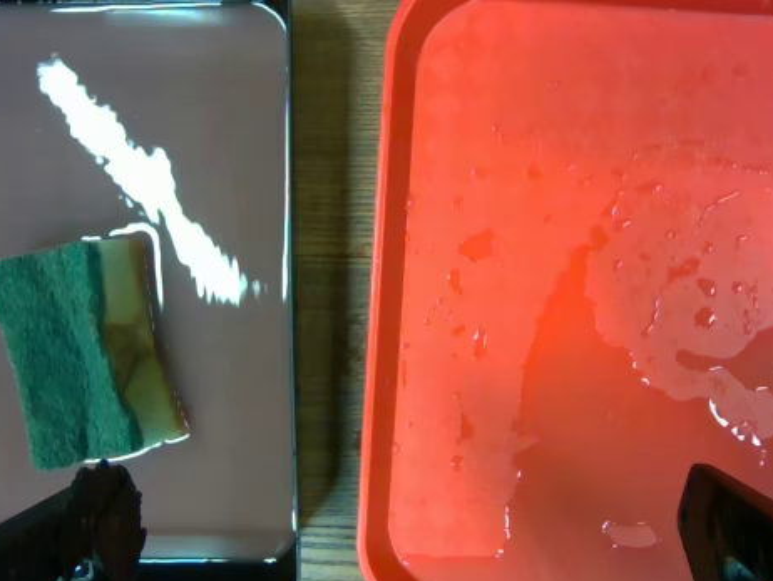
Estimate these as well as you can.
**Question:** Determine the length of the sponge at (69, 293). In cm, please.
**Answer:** Roughly 8.7 centimeters.

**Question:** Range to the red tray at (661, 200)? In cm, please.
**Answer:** Roughly 24.1 centimeters.

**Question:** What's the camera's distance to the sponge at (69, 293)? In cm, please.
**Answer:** Roughly 21.7 centimeters.

